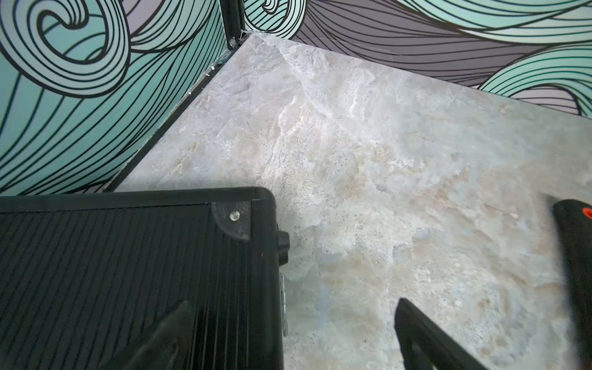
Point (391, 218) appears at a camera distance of 20.7 cm.
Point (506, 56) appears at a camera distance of 31.4 cm.
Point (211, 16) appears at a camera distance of 32.1 cm.
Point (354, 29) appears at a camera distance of 34.7 cm.
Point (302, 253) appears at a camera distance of 18.7 cm.
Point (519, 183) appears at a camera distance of 23.5 cm.
